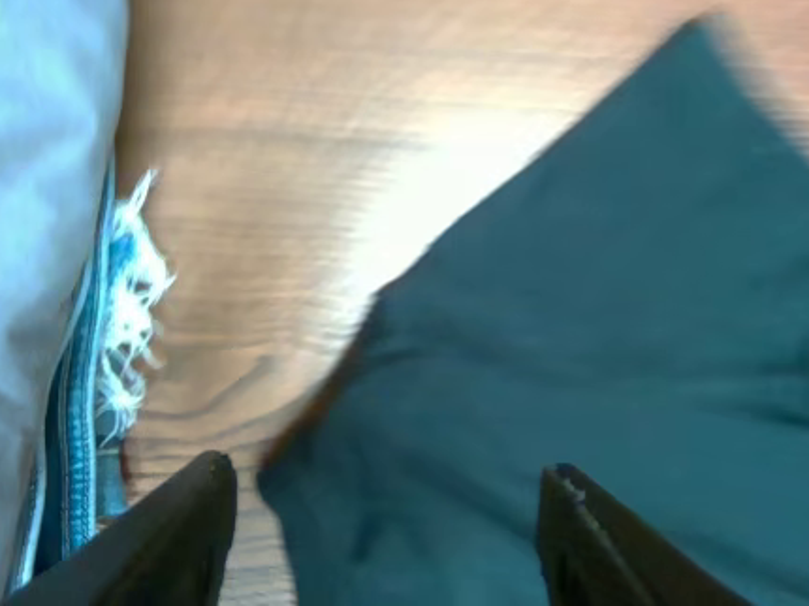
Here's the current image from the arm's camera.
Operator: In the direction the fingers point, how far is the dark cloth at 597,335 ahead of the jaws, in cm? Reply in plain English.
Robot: In the pointing direction, the distance still to close between the jaws and the dark cloth at 597,335 is 13.7 cm.
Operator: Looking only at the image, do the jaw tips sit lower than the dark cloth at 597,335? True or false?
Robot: True.
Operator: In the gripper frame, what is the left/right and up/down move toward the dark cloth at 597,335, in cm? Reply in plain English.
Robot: To center the dark cloth at 597,335 on the tool axis, the gripper moves 8.3 cm to the right and 5.9 cm down.
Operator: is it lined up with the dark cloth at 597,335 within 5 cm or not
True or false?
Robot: False
